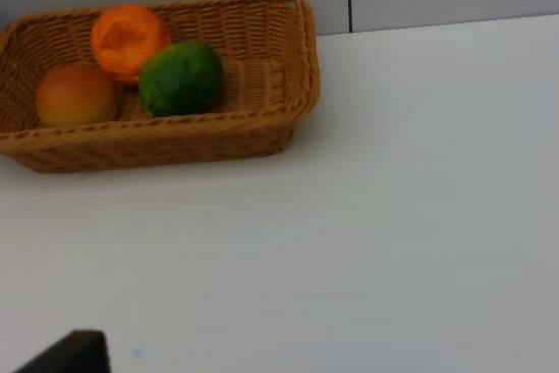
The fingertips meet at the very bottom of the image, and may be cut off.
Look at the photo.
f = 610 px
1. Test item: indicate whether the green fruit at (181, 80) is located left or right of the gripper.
left
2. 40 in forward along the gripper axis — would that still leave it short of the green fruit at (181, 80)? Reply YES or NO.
NO
